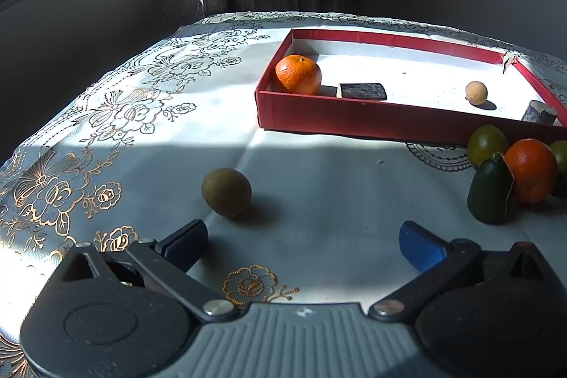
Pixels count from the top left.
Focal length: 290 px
**If each half of the frame held a separate inventory, which half's inventory, left or right, would be missing the grey stub?**
Left

**To set a cup down as far from the grey stub as possible, which side of the image should it go on, right or left?**
Left

**A horizontal line sweeps down the photo from the top edge. Which of the grey stub or the brown kiwi does it touch first?**
The grey stub

